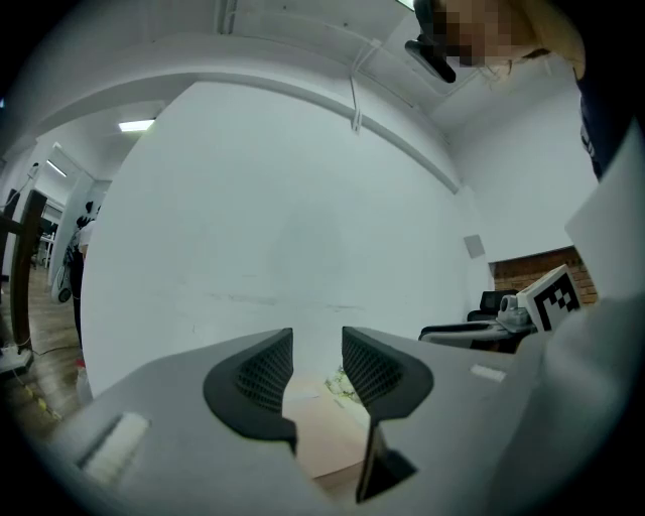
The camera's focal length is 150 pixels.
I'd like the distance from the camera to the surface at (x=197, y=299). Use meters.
0.37 m
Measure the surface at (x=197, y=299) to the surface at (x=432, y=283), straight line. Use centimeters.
111 cm
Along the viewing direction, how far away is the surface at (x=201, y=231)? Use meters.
0.40 m
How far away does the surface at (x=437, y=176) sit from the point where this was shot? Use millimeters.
1108 mm
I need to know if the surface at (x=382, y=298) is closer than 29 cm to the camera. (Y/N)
N
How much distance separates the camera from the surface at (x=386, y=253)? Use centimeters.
66 cm
